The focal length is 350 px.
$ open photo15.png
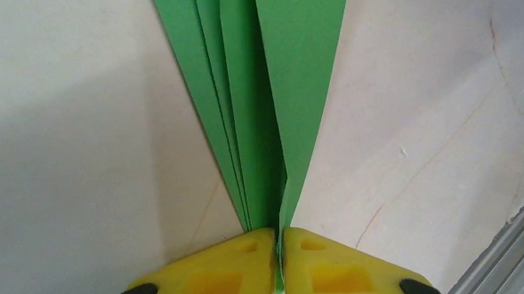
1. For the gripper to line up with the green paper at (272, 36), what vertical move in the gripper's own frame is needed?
5.5 centimeters up
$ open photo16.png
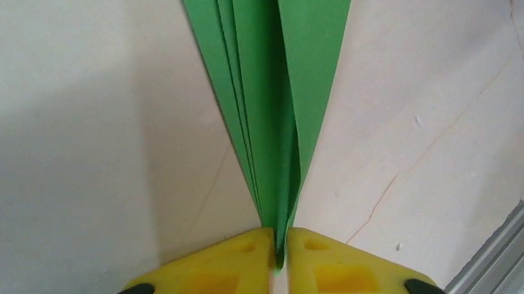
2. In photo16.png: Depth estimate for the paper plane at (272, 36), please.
about 7.3 centimeters
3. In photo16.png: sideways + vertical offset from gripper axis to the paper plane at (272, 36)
0.2 centimeters left, 5.5 centimeters up
